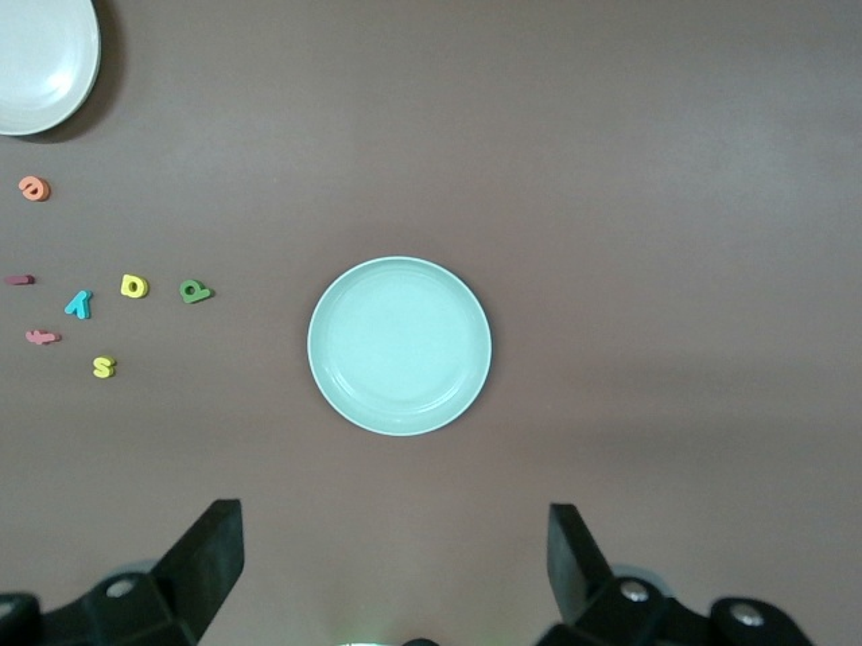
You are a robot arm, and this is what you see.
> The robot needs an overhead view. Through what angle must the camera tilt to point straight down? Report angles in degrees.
11°
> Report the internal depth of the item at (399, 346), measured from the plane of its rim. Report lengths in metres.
0.02 meters
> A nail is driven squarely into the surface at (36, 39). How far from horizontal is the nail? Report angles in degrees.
90°
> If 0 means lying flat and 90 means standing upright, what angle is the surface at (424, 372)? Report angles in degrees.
2°
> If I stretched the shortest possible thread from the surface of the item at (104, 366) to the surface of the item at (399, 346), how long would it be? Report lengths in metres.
0.24 meters
